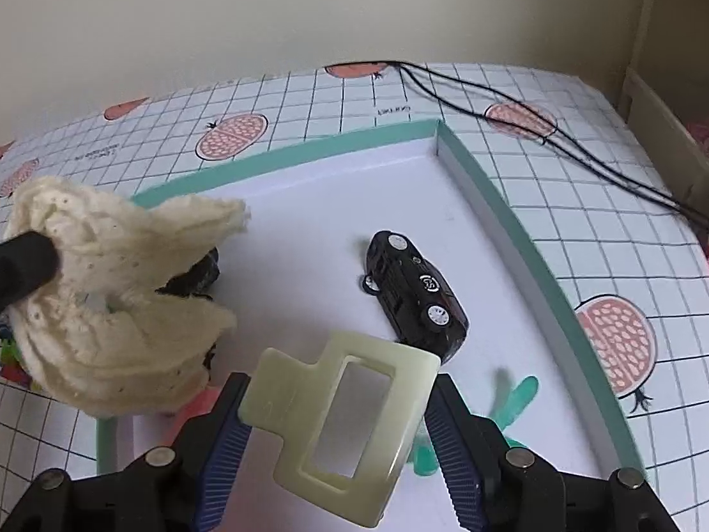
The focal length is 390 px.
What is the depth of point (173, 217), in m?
0.138
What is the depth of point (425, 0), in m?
0.348
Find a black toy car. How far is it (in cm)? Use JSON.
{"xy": [422, 307], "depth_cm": 17.0}
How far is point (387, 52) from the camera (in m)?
0.405
